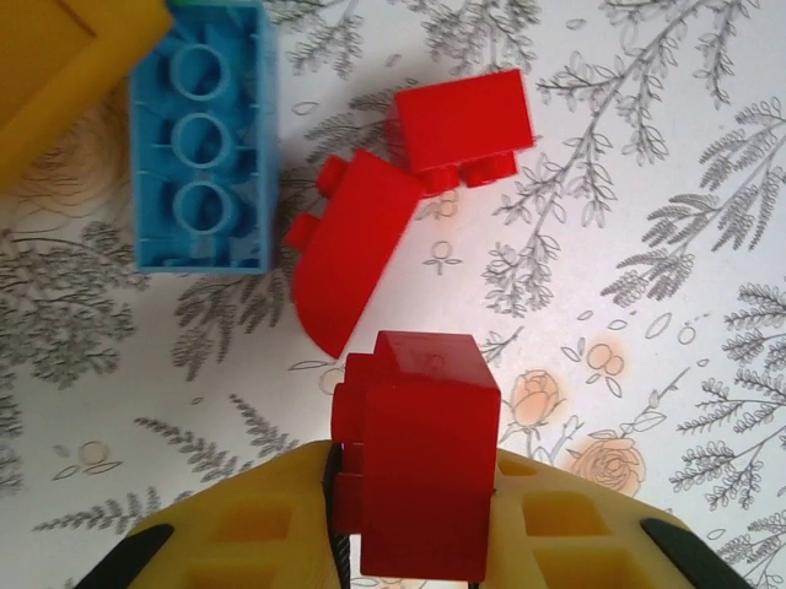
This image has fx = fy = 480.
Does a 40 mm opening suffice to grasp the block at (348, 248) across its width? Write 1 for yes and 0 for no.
1
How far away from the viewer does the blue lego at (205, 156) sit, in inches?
I'd say 4.8 in.
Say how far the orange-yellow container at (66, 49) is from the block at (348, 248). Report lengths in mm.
I'd say 71 mm.
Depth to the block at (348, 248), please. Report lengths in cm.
The block at (348, 248) sits about 11.3 cm away.
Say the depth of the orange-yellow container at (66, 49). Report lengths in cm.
It's roughly 9.8 cm from the lens.
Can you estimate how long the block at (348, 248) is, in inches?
Around 1.7 in, longest side.
